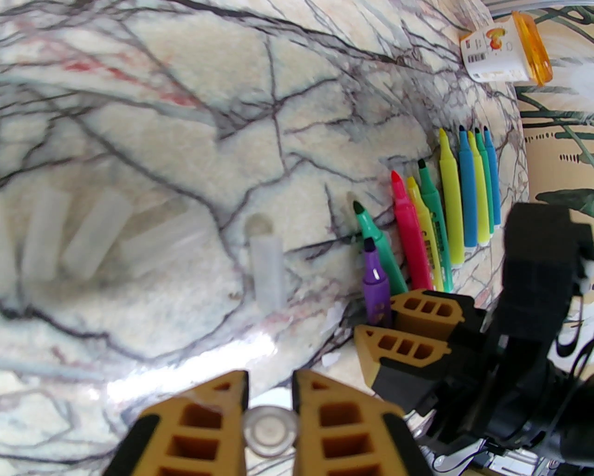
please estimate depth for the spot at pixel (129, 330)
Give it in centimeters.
12

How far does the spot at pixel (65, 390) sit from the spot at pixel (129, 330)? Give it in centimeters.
5

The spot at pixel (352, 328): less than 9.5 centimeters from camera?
No

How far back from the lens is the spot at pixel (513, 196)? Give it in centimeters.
36

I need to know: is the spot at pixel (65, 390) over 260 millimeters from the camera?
No

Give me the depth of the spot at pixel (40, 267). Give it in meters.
0.10

